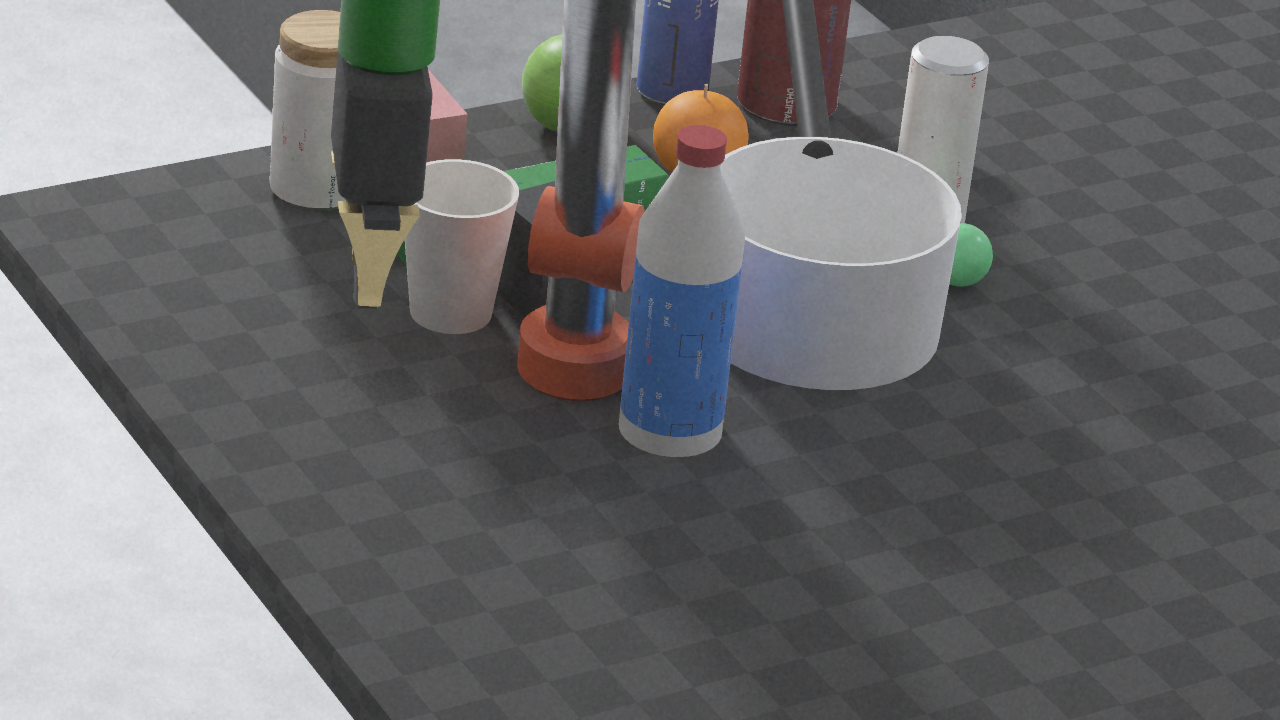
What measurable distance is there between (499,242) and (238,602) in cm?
116.3

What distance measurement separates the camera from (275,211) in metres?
2.677

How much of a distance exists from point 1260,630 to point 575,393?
459 millimetres

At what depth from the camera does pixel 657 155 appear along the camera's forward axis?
9.049 feet

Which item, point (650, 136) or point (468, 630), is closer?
point (468, 630)

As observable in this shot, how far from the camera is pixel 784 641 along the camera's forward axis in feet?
7.550

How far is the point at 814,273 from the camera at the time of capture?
249.6cm

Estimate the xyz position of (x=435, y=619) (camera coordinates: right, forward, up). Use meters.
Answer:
(-0.119, 2.289, -0.151)

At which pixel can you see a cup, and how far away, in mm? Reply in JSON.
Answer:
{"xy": [459, 244], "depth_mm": 2515}

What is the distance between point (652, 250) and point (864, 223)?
302mm

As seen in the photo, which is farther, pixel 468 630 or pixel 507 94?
pixel 507 94

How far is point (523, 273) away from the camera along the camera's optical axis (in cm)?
257.5

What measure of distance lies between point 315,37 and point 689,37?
32.1 centimetres

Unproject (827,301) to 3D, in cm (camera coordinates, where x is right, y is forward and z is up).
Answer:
(12.0, 250.6, 3.7)

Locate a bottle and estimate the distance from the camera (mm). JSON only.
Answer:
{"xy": [683, 305], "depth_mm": 2401}

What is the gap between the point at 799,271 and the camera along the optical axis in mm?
2498

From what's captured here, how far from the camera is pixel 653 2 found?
2.819m

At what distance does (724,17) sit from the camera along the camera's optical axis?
473.0cm

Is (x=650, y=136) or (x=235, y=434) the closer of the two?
(x=235, y=434)
